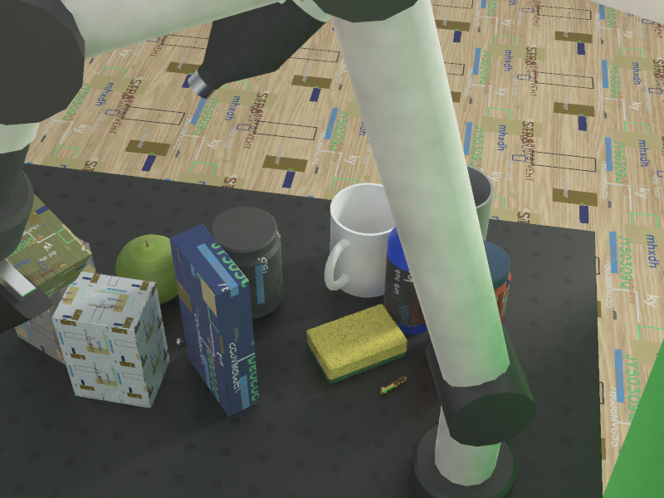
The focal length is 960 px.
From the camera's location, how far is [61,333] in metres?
0.938

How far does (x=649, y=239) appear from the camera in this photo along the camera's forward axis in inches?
96.12

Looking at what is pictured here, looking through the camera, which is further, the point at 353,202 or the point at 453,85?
the point at 453,85

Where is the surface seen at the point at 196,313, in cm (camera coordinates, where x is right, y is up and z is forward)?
(-13.3, -6.3, 94.1)

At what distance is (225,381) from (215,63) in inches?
12.90

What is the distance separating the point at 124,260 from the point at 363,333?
0.277 meters

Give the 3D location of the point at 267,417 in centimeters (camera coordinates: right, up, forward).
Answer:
(-6.6, -17.4, 99.4)

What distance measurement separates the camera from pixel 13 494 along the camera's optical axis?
92.9 cm

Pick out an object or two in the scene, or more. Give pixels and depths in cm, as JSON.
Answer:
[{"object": "jar", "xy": [253, 253], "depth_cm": 101.4}, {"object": "box", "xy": [113, 339], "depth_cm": 92.8}, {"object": "sponge", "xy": [356, 343], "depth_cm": 103.0}]

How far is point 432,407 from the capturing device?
3.294ft

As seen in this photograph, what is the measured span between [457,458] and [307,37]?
0.443 meters

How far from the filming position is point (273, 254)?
3.390 ft

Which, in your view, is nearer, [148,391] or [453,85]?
[148,391]

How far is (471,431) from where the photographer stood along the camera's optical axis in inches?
31.93

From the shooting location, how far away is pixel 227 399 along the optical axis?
3.192ft

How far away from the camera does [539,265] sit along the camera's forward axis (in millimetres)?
1151

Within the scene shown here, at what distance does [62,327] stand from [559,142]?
80.21 inches

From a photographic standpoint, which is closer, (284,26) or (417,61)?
(417,61)
